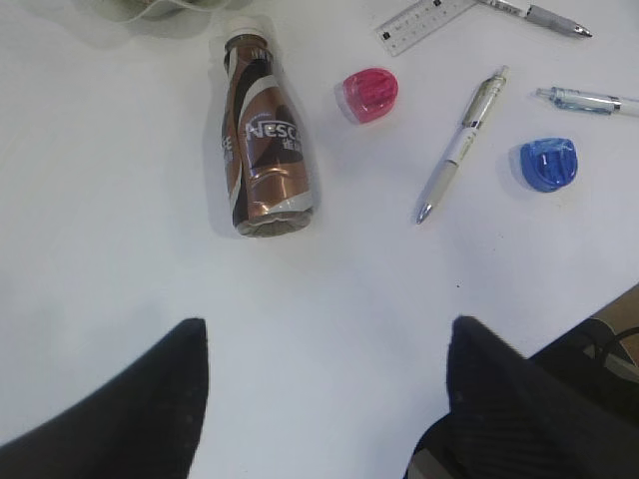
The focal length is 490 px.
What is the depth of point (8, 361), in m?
0.362
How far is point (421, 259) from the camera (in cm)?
37.6
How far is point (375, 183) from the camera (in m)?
0.388
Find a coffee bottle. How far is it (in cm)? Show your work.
Pixel: (267, 179)
Endpoints: (223, 131), (294, 120)
Apparent size = √((294 - 223)² + (131 - 120)²) = 72 px
Real size ≈ 5.1 cm
Distance from the camera = focal length × real size / apparent size = 490 × 5.1 / 72 = 34.7 cm
